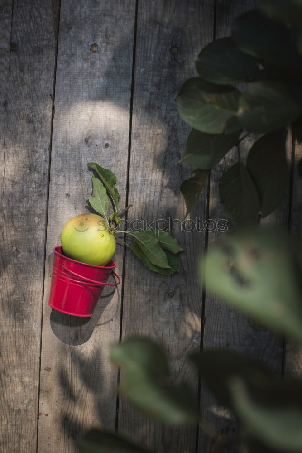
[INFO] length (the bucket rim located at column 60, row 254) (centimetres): 7.5
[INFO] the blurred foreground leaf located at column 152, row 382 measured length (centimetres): 6.9
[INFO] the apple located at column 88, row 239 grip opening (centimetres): 6.5
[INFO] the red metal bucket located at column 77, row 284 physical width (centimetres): 7.9
